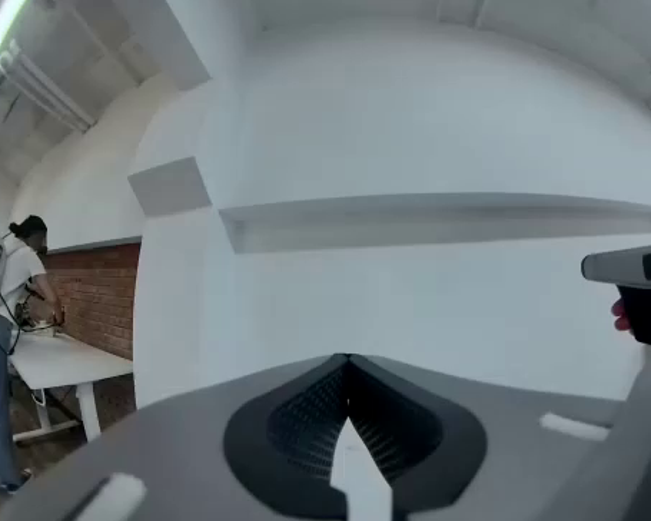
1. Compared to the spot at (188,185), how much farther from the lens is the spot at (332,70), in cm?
13.9
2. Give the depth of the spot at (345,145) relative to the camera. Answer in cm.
74.5
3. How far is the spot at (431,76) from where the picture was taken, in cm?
75.1
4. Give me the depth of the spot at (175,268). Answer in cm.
74.7
